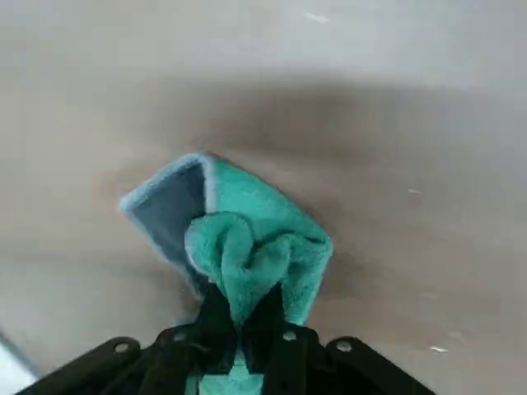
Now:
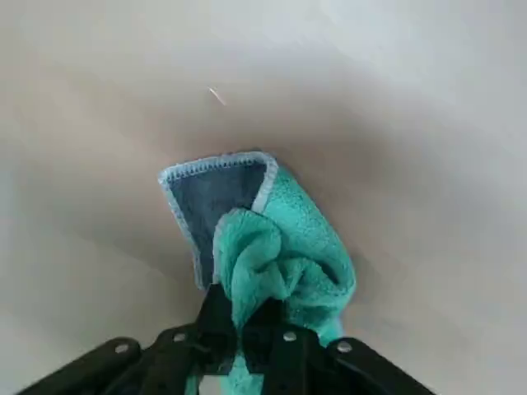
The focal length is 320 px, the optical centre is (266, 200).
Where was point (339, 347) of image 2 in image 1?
on the gripper
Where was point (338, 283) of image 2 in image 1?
moved
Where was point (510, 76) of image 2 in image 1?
out of view
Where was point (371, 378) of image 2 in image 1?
on the gripper
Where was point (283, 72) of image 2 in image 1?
[479, 160]
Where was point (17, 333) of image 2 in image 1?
out of view
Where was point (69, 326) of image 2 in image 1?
out of view
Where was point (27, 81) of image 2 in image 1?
hidden
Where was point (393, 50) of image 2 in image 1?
out of view
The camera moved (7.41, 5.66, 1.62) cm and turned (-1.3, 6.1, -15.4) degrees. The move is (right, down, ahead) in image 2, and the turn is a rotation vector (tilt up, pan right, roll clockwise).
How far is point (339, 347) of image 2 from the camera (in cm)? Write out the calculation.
Match in image 1: it moves with the camera, so can't triangulate
Estimated depth ≈ 9.7 cm
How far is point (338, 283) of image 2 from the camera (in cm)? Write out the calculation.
Match in image 1: it moved, so can't triangulate
Estimated depth ≈ 14.7 cm
